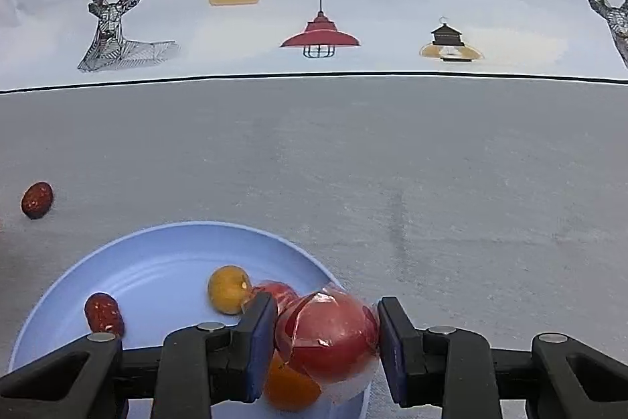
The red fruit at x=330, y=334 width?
About 27 mm.
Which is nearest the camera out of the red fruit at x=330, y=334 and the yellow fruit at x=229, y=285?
The red fruit.
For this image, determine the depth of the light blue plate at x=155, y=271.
About 304 mm.
